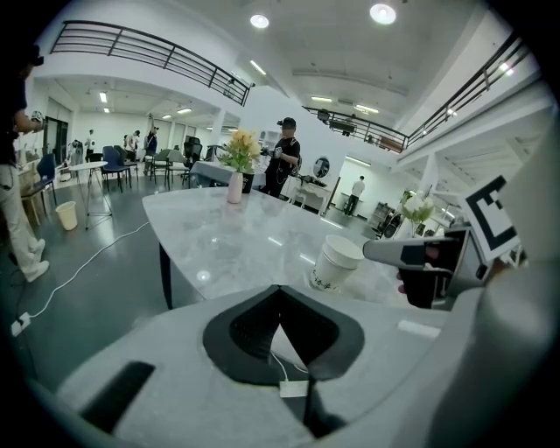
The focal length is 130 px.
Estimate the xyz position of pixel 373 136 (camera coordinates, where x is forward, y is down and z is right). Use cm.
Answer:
(327.6, -277.3, 299.9)

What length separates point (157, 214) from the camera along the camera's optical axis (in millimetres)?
276

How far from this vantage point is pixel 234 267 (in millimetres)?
227

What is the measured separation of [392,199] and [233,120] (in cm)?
597.1

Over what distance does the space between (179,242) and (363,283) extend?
1.416 feet

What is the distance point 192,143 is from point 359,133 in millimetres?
4807

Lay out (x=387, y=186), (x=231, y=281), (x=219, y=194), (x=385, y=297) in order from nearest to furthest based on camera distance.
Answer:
(x=231, y=281) < (x=385, y=297) < (x=219, y=194) < (x=387, y=186)

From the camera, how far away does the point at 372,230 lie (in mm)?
3570

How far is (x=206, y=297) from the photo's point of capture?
15.7 cm

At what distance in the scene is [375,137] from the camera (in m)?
3.260

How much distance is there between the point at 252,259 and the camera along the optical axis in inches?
10.30

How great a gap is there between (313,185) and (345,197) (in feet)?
6.792

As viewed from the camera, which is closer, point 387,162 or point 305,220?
point 305,220

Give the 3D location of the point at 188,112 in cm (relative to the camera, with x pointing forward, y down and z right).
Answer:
(276.0, -326.9, -272.9)

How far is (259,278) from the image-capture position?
0.729ft

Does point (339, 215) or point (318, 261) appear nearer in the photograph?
point (318, 261)

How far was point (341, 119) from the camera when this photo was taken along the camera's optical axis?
11.417 ft

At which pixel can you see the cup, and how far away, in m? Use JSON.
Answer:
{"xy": [334, 262], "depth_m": 0.185}
